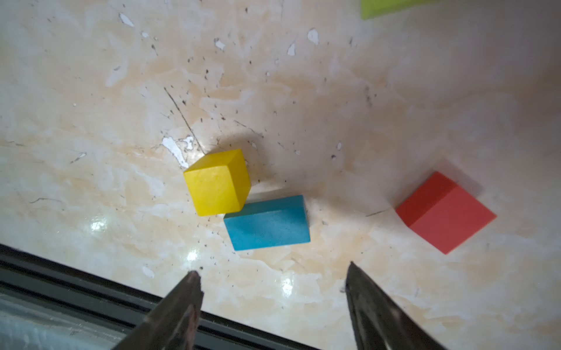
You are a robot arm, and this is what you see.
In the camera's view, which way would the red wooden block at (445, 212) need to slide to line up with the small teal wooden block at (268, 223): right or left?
left
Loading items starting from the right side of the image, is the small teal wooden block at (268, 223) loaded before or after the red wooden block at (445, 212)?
after
